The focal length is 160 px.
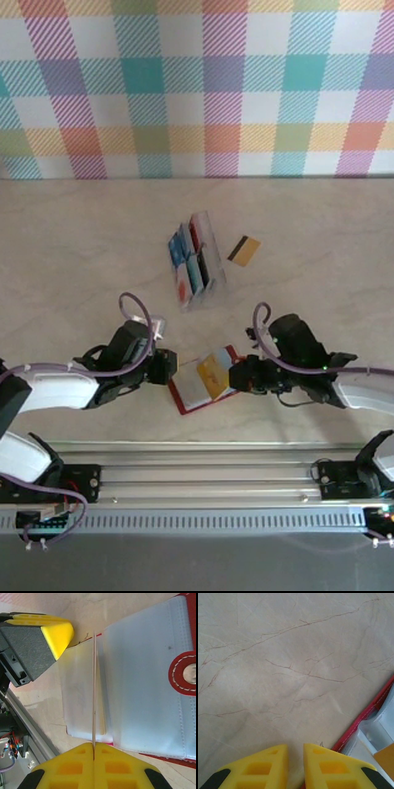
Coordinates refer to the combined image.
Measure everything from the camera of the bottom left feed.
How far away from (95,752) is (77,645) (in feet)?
0.35

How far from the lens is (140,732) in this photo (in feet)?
0.36

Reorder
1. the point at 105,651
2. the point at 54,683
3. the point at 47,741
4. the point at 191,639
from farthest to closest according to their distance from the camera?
the point at 47,741 → the point at 54,683 → the point at 105,651 → the point at 191,639

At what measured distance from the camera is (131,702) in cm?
11.2

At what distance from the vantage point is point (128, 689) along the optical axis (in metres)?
0.11

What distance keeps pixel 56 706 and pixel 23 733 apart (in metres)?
0.15

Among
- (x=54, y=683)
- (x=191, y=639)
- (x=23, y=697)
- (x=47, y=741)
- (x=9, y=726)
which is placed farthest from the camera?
(x=9, y=726)

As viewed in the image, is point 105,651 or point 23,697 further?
point 23,697

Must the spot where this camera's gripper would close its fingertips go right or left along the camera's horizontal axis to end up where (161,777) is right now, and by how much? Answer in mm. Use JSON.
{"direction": "right", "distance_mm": 26}

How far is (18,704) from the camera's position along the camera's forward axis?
366 millimetres

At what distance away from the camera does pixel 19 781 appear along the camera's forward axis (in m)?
0.41

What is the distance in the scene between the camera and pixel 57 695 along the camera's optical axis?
0.738 feet

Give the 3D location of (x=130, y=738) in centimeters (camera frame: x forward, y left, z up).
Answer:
(11.5, -2.3, -3.4)

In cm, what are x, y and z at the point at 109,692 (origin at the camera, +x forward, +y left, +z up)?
(12.7, -0.9, -0.1)

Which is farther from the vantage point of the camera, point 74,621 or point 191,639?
point 74,621

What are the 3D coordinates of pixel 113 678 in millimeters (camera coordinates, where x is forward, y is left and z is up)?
(121, -12, 9)

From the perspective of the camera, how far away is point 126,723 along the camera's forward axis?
0.12 m

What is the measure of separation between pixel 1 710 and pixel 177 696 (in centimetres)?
46.1

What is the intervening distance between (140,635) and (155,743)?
2.75 inches

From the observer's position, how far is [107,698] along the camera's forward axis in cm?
13.0

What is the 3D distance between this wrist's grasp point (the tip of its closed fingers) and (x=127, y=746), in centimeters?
3.6

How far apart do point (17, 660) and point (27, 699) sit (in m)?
0.18

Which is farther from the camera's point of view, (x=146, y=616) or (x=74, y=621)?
(x=74, y=621)

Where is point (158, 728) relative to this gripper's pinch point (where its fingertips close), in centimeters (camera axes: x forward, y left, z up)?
(1.0, -4.1, 1.2)

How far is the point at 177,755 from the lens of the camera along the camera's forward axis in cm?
9.6

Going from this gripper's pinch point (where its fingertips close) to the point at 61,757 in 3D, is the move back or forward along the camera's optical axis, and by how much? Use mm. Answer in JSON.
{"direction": "back", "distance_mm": 20}
